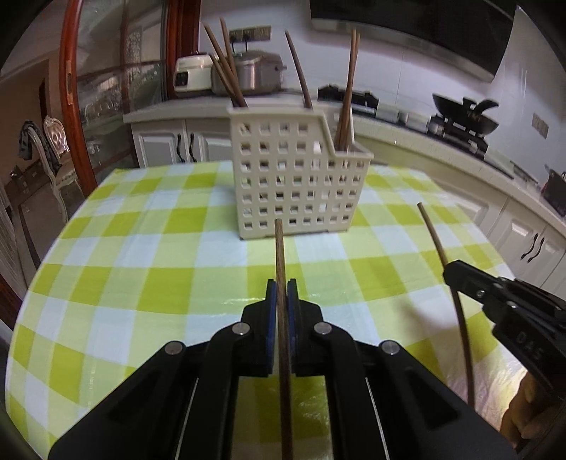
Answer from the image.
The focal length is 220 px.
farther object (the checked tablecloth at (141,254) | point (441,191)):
Point (441,191).
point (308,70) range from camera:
88 cm.
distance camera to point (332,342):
7 cm.
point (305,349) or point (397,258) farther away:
Point (397,258).
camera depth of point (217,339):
7 cm.
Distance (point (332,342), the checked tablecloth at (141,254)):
25 cm.
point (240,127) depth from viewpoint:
17 cm.
